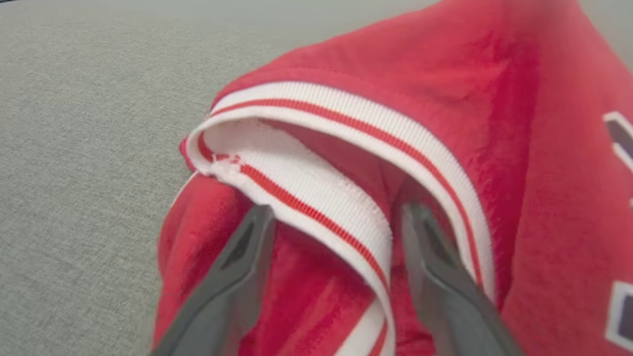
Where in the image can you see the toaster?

toaster not found

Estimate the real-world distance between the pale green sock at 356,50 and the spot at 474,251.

not found

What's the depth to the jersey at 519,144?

around 0.100 m

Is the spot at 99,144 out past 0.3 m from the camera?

no

